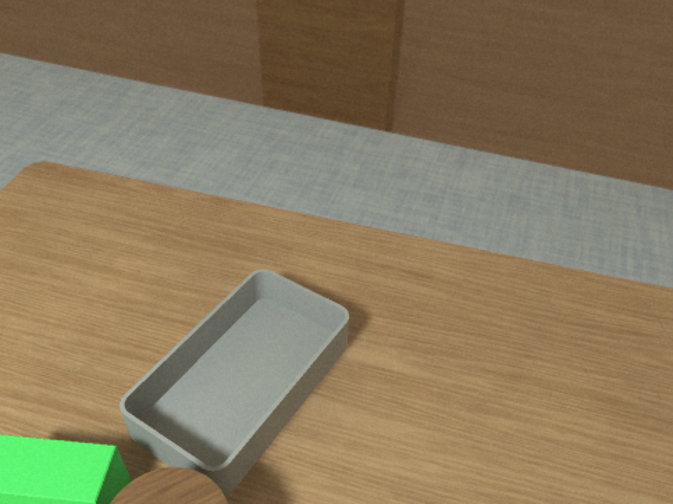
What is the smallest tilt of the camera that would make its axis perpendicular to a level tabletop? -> Approx. 46°.
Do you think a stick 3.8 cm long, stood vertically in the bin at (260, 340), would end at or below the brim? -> No.
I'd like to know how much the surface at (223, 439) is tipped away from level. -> Approx. 0°.
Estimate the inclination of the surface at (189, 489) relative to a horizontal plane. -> Approx. 0°.
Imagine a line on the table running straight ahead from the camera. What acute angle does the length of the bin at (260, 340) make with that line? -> Approx. 31°.
